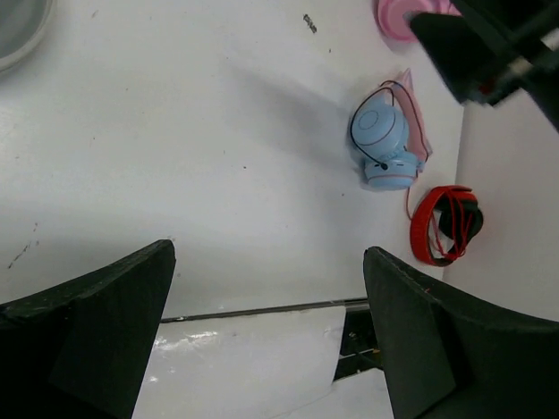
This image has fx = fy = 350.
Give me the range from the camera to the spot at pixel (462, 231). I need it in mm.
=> 731mm
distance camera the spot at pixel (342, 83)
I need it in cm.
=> 52.6cm
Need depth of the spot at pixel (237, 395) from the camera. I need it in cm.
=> 43.4cm
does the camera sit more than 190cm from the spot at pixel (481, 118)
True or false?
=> false
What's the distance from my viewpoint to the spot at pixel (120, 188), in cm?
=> 32.4cm
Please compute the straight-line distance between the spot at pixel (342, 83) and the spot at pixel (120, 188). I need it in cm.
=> 35.8cm
